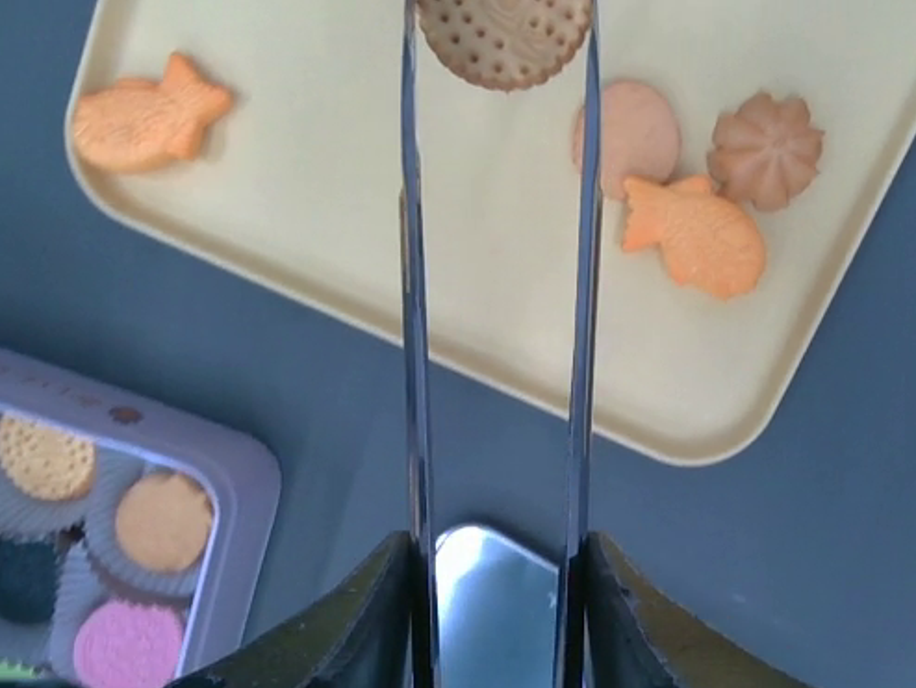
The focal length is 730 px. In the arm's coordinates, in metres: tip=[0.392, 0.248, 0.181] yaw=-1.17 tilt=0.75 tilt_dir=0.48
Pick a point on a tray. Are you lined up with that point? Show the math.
Tray: pixel (290, 199)
Where the gripper would land if it went straight down: (532, 445)
Offset right in the image ≈ -0.101 m
Offset up in the image ≈ 0.102 m
Image right, in the arm's axes = (cos(yaw), sin(yaw)) = (cos(-1.17), sin(-1.17)) = (0.390, -0.921)
Image up, in the arm's axes = (-sin(yaw), cos(yaw)) = (0.921, 0.390)
Move = offset right × image right + offset up × image up = -0.101 × (0.390, -0.921) + 0.102 × (0.921, 0.390) = (0.055, 0.133) m
Target = tip + move = (0.392, 0.248) + (0.055, 0.133) = (0.447, 0.381) m
Distance to move = √(0.055² + 0.133²) = 0.144 m
Lined up (within 0.02 m)? 0.144 ≥ 0.02, so no
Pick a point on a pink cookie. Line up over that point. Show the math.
Pink cookie: pixel (130, 644)
Where the gripper would land if it went straight down: (532, 445)
Offset right in the image ≈ -0.174 m
Offset up in the image ≈ -0.088 m
Image right, in the arm's axes = (cos(yaw), sin(yaw)) = (cos(-1.17), sin(-1.17)) = (0.390, -0.921)
Image up, in the arm's axes = (-sin(yaw), cos(yaw)) = (0.921, 0.390)
Move = offset right × image right + offset up × image up = -0.174 × (0.390, -0.921) + (-0.088) × (0.921, 0.390) = (-0.149, 0.126) m
Target = tip + move = (0.392, 0.248) + (-0.149, 0.126) = (0.243, 0.374) m
Distance to move = √((-0.149)² + 0.126²) = 0.195 m
Lined up before the move (within 0.02 m)? 0.195 ≥ 0.02, so no
